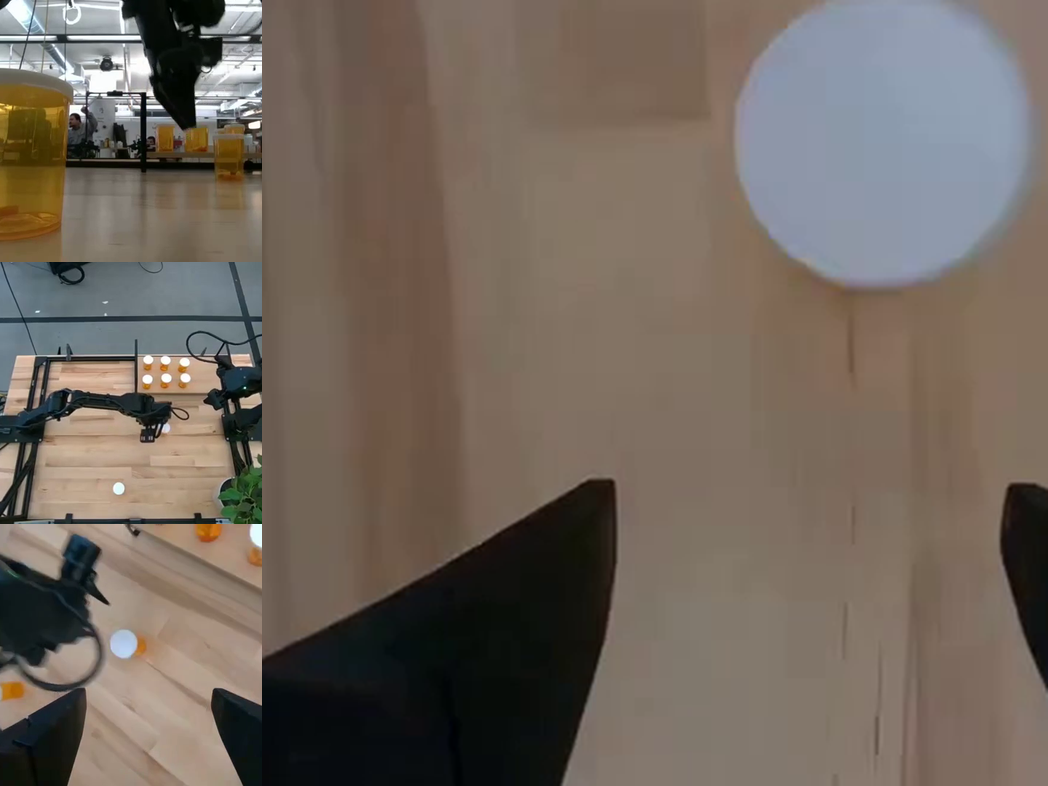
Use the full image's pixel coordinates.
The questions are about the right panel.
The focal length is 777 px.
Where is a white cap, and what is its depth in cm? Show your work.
Pixel: (886, 137)
Opposite edges: (736, 139), (1030, 139)
Size in pixels = 1030 - 736 = 294 px
Actual size ≈ 4.3 cm
Depth = focal length * actual size / size in pixels = 777 * 4.3 / 294 = 11.4 cm
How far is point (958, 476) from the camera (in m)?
0.18
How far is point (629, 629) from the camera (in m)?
0.19
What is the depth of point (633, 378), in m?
0.18
